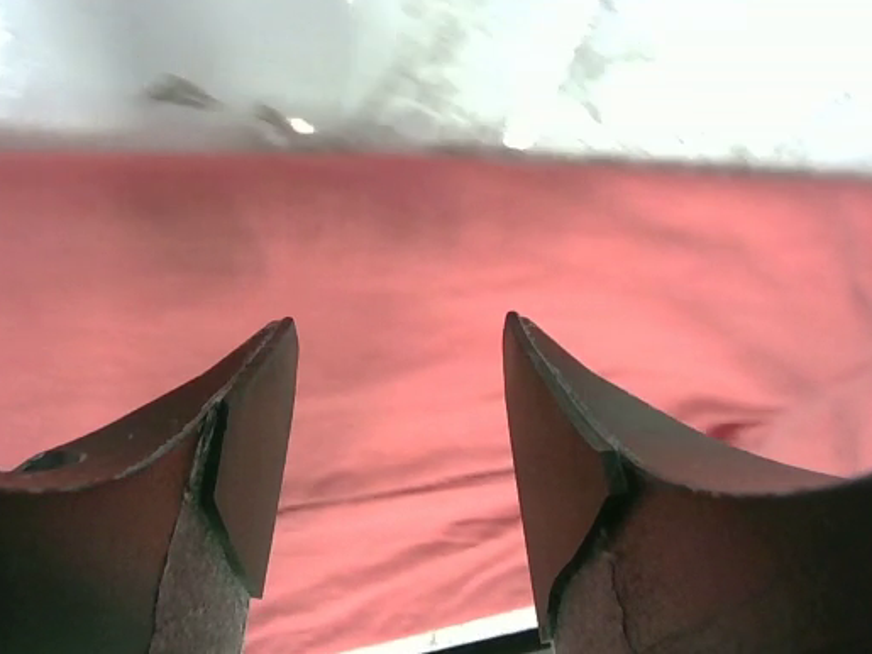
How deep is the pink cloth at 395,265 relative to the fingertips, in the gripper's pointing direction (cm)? 3.0
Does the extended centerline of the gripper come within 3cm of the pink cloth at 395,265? Yes
